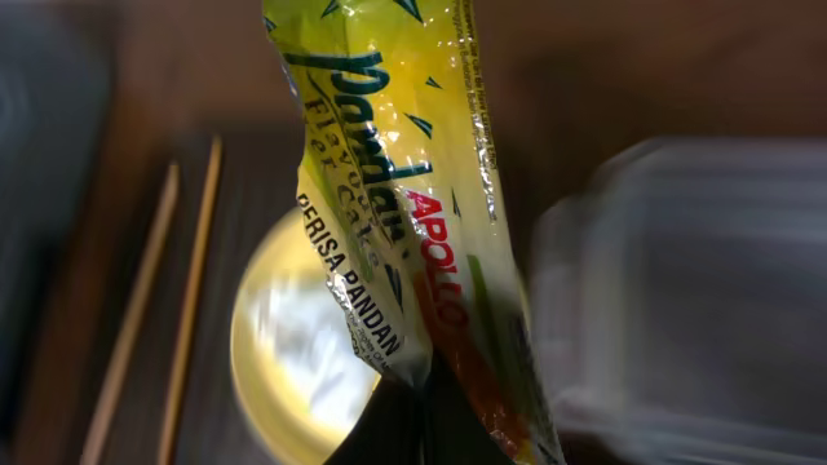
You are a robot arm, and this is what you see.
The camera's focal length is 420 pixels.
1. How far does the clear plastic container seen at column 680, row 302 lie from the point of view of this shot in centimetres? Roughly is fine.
Depth: 25 centimetres.
